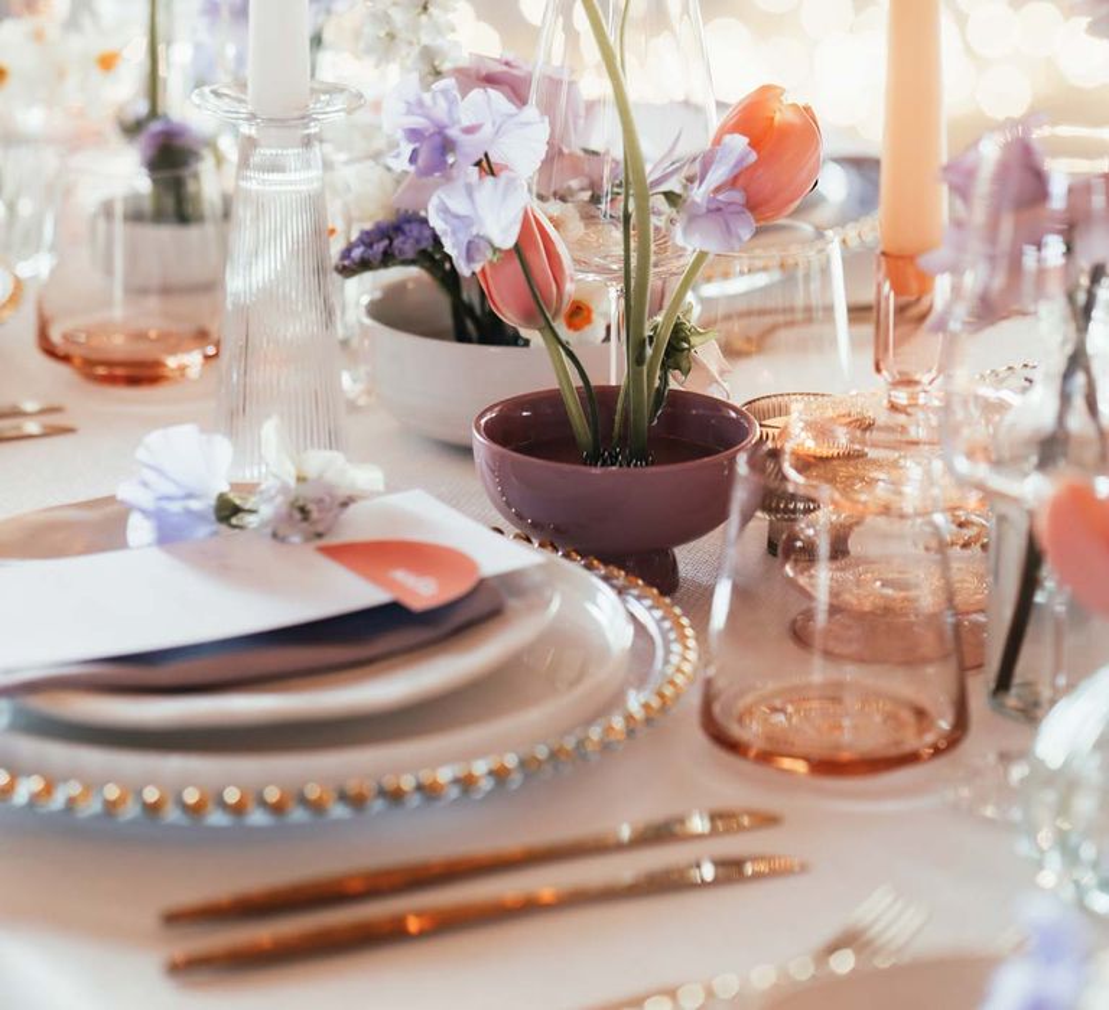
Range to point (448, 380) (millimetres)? ~1200 mm
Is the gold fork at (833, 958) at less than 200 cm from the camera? yep
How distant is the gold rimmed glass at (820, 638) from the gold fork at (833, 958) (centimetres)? ~14.8 cm
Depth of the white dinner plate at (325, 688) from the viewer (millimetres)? ~843 mm
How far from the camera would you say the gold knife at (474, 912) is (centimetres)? ~78.9 cm
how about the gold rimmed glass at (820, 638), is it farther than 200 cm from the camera nope
